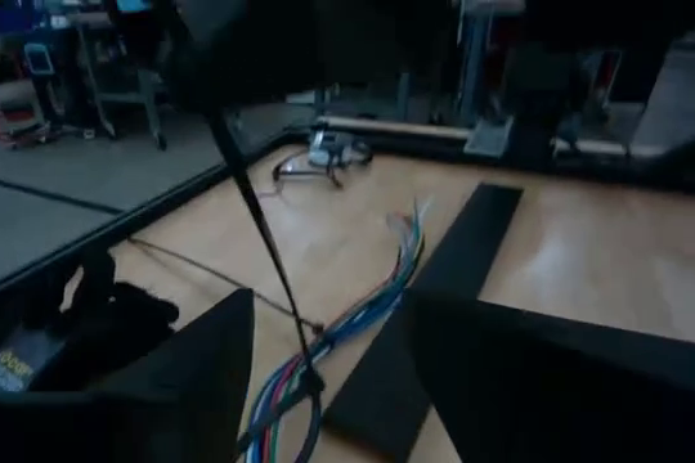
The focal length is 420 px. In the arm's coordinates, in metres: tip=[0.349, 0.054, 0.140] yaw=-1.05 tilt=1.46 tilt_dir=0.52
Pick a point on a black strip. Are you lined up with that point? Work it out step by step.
Black strip: pixel (376, 412)
Spot straight below the gripper: below the image
Error right in the image ≈ 0.039 m
Error up in the image ≈ 0.079 m
Image right, in the arm's axes = (cos(yaw), sin(yaw)) = (cos(-1.05), sin(-1.05)) = (0.498, -0.867)
Image up, in the arm's axes = (-sin(yaw), cos(yaw)) = (0.867, 0.498)
Move = error right × image right + error up × image up = 0.039 × (0.498, -0.867) + 0.079 × (0.867, 0.498) = (0.088, 0.006) m
Target = tip + move = (0.349, 0.054) + (0.088, 0.006) = (0.437, 0.060) m
Distance to move = √(0.088² + 0.006²) = 0.088 m
Lined up (within 0.02 m)? 0.088 ≥ 0.02, so no
